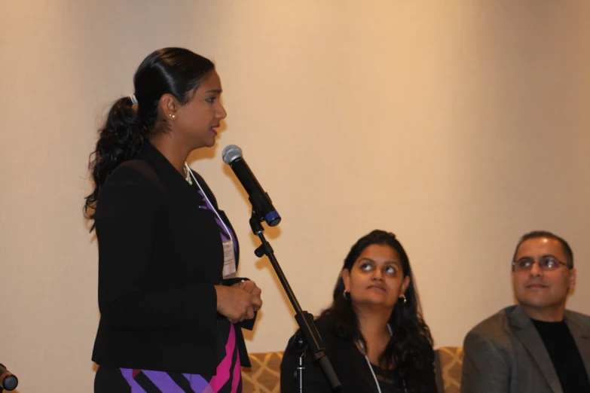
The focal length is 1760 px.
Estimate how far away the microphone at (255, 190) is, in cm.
364.6
